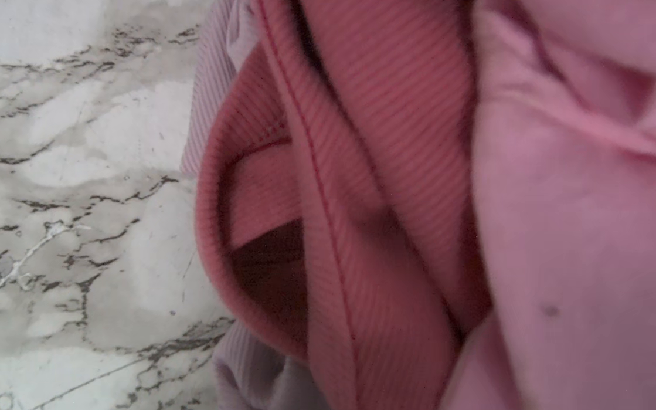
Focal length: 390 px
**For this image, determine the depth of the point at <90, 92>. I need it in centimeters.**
~12.0 cm

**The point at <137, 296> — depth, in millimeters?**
~115 mm

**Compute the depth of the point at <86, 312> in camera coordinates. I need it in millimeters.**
~111 mm

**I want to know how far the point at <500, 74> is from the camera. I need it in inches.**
~2.7 in

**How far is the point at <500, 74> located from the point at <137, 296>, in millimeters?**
~109 mm

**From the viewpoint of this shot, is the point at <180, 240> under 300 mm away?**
Yes

